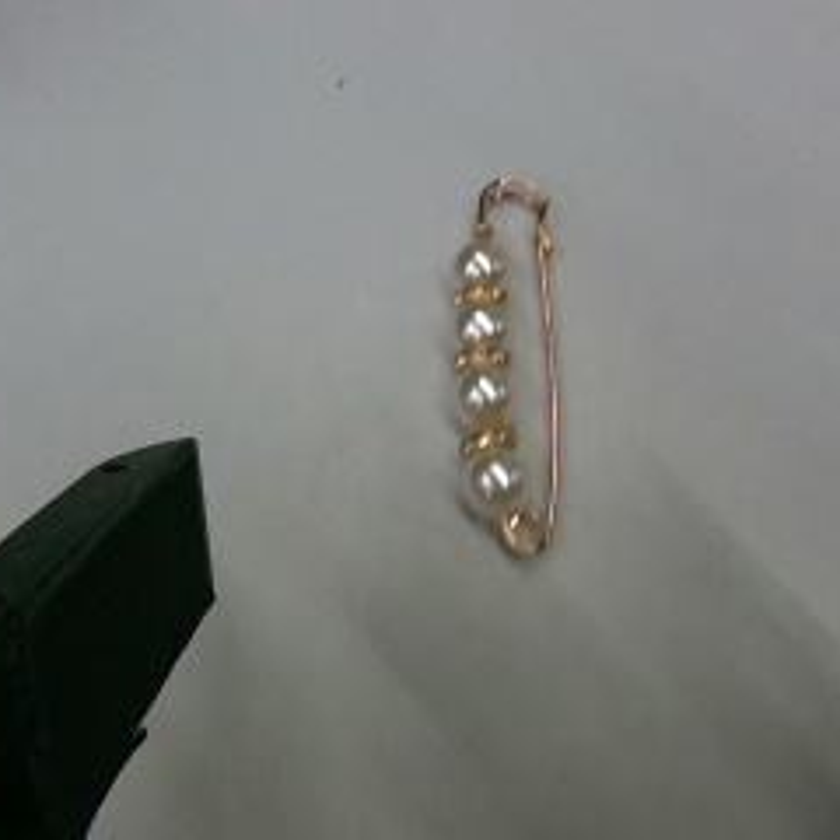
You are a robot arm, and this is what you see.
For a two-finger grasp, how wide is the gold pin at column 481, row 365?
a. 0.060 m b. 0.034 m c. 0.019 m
c. 0.019 m
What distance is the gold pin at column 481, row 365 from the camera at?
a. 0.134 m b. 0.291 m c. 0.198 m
a. 0.134 m
